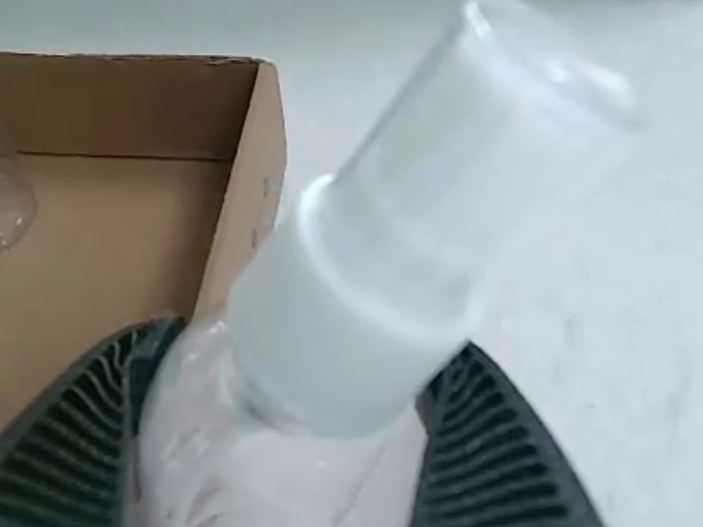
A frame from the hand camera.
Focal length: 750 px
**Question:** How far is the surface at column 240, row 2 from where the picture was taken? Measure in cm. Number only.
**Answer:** 40.0

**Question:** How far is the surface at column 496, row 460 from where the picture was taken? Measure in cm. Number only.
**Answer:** 10.2

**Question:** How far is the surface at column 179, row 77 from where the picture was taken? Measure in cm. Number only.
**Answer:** 28.3

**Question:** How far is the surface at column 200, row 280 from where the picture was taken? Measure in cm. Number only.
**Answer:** 28.7

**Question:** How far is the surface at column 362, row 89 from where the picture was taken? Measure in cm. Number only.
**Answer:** 35.1

